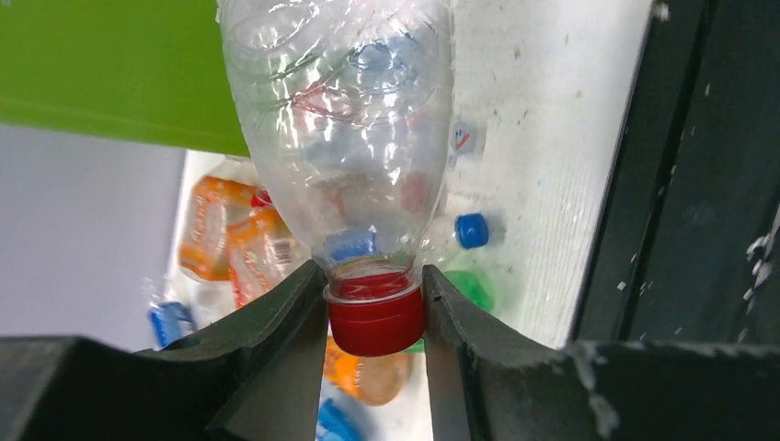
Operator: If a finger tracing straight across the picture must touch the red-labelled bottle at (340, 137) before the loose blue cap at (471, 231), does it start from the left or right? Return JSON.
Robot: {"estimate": "left"}
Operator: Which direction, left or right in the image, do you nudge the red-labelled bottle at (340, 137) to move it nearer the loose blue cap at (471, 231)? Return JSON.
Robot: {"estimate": "right"}
